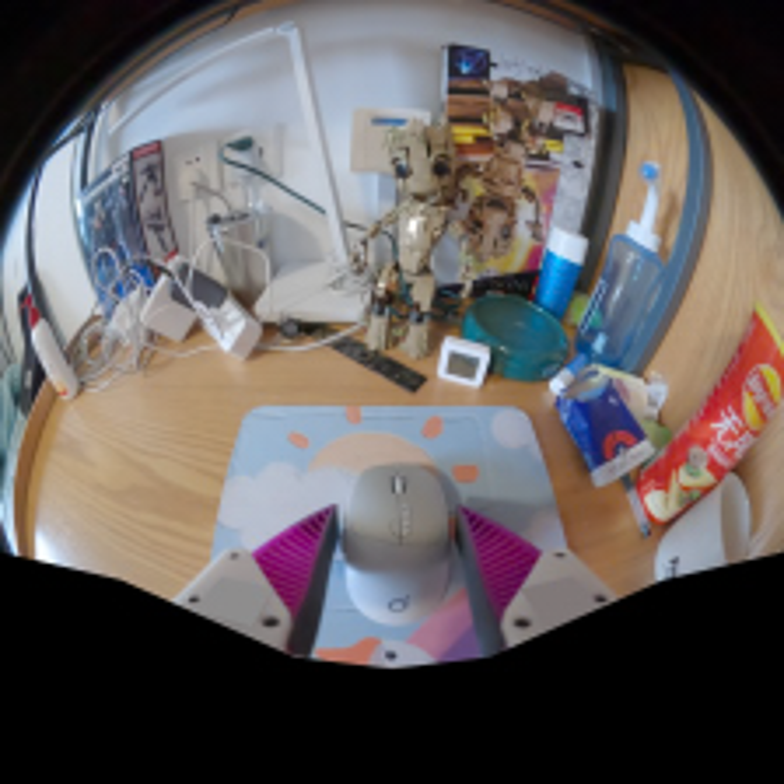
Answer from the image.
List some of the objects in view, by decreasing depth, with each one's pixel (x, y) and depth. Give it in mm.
- white desk lamp: [309, 295]; 354 mm
- white power adapter: [222, 313]; 299 mm
- teal round container: [526, 344]; 296 mm
- white power adapter: [162, 313]; 286 mm
- blue plastic bottle: [565, 253]; 276 mm
- white digital thermometer: [463, 362]; 274 mm
- blue plastic bottle: [628, 285]; 232 mm
- blue mouse pad: [288, 463]; 227 mm
- blue snack packet: [610, 439]; 217 mm

